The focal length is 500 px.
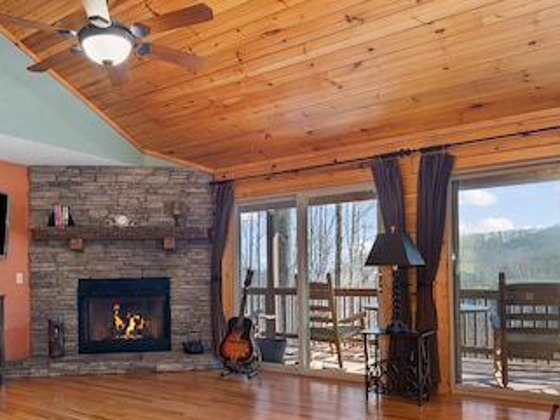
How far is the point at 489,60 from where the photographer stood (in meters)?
4.19

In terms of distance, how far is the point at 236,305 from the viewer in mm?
6166

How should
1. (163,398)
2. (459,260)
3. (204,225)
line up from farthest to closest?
(204,225), (459,260), (163,398)

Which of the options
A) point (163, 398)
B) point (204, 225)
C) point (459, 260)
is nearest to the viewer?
point (163, 398)

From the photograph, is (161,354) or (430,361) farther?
(161,354)

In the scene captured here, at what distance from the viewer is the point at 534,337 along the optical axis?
4.70 m

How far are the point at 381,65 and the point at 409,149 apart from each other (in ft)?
3.69

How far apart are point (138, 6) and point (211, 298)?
343cm

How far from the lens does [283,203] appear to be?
6051 millimetres

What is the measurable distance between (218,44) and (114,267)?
293 centimetres

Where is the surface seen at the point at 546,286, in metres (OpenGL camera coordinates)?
(2.24, -0.70, -4.71)

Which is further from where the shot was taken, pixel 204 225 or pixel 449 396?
pixel 204 225

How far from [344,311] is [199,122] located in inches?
101

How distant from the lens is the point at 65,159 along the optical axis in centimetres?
543

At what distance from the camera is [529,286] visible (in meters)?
4.76

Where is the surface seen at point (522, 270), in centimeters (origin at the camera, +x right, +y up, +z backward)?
(209, -58, -481)

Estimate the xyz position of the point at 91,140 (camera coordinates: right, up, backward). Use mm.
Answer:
(-2088, 765, -5365)

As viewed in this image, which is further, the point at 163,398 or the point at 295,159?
the point at 295,159

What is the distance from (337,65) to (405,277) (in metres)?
2.11

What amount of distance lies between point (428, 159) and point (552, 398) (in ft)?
7.58

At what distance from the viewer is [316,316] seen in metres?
5.62

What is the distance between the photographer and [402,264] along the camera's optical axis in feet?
14.6

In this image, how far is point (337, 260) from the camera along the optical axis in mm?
5701
